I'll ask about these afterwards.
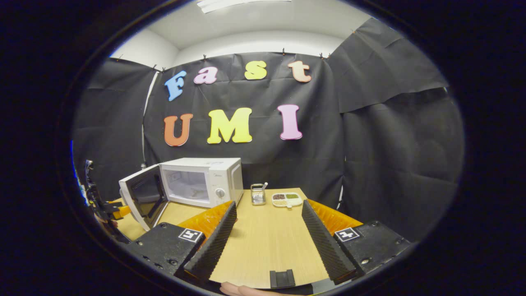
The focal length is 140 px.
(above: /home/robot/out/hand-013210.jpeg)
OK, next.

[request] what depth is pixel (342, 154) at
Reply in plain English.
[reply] Maybe 35.3 in.
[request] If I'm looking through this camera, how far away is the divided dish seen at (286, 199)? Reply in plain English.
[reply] It's roughly 26.4 in from the lens.
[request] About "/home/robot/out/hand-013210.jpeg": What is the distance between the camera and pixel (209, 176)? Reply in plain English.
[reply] About 20.3 in.
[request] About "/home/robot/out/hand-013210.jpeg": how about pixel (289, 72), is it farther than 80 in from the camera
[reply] No.
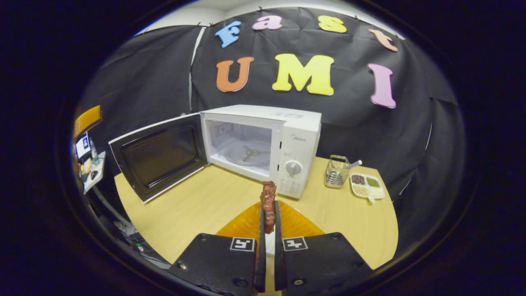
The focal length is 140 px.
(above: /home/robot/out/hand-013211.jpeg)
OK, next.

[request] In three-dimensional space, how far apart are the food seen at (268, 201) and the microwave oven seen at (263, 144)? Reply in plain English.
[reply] That's roughly 22.2 in.
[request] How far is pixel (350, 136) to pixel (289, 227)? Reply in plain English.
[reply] I'd say 28.4 in.
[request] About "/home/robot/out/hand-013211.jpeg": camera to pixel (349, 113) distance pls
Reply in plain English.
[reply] Somewhere near 22.6 in.
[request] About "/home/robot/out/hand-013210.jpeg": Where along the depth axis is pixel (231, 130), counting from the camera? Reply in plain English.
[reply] About 38.5 in from the camera.
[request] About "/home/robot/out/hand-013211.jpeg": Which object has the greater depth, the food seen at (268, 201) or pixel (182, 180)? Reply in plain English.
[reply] The farther one is pixel (182, 180).
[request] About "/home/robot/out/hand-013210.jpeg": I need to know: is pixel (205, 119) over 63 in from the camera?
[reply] No.
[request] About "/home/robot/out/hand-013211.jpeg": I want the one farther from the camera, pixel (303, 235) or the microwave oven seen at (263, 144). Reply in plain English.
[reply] The microwave oven seen at (263, 144), by depth.
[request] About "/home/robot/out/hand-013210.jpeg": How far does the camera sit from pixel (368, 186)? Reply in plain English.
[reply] The camera is 23.5 in from pixel (368, 186).
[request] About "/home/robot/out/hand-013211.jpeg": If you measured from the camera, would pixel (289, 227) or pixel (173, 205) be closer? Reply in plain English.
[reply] Pixel (289, 227) sits closer.
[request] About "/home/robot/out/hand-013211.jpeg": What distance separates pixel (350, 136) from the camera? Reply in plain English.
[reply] Approximately 24.4 in.
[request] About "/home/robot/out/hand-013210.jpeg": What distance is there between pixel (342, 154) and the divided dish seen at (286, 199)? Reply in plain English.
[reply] Just about 23.4 in.
